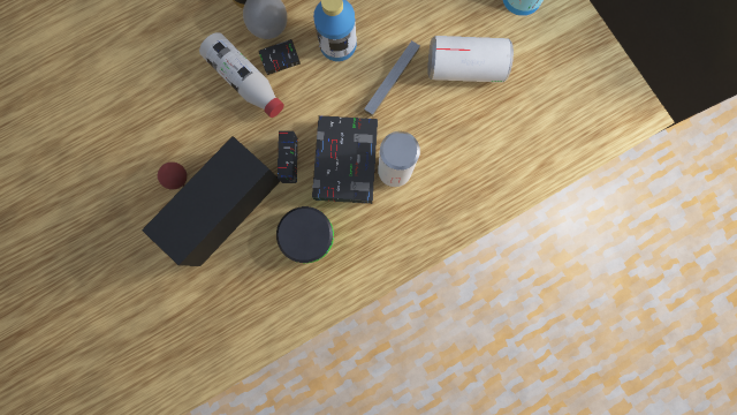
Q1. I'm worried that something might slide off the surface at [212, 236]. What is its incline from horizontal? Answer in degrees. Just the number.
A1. 89

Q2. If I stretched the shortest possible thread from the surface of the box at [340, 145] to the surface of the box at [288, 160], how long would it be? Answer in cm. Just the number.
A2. 3.0

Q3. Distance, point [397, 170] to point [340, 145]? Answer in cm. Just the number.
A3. 14.1

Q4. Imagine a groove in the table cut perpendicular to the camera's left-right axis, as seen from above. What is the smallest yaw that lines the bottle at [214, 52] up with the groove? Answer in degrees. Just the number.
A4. 43

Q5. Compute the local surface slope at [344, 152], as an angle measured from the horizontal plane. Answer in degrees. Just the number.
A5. 0

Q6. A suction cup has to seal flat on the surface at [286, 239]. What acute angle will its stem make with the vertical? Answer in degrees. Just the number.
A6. 1

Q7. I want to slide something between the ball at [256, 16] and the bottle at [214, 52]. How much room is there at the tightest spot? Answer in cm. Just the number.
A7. 3.4

